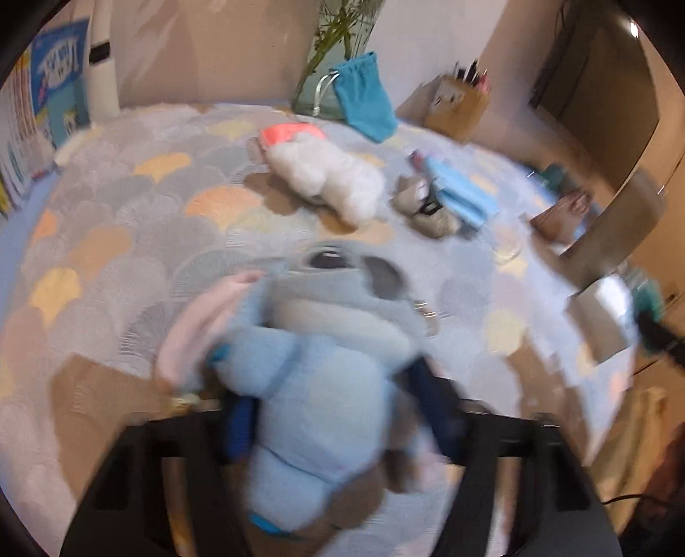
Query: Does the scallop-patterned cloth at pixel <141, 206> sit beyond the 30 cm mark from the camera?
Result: nope
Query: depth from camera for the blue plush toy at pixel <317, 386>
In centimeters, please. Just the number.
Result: 7.4
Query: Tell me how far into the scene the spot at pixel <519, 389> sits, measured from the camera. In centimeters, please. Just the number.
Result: 14.4
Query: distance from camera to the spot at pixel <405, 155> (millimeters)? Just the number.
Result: 280
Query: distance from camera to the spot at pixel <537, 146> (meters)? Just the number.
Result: 0.508
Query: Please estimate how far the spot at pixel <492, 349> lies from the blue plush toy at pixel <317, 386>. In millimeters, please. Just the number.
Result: 141
